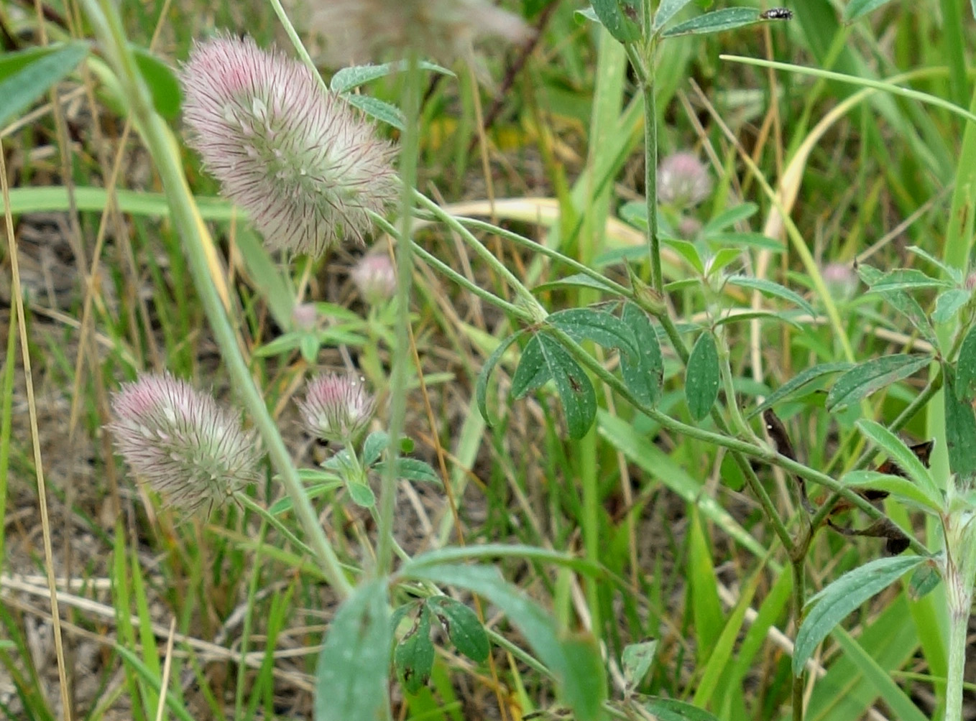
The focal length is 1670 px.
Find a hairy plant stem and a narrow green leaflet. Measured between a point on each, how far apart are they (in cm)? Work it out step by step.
Hairy plant stem: pixel (403, 314), depth ≈ 11.4 cm
Narrow green leaflet: pixel (846, 601), depth ≈ 14.5 cm
Offset in the image plane ≈ 4.4 cm
Depth offset = 14.5 − 11.4 = 3.1 cm
Straight-line distance = √(offset in the image plane² + depth offset²) = √(4.4² + 3.1²) = 5.4 cm
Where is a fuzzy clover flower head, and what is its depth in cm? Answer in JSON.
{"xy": [284, 146], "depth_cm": 14.5}
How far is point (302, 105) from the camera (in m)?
0.145
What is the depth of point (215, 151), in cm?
14.4
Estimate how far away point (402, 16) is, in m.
0.108
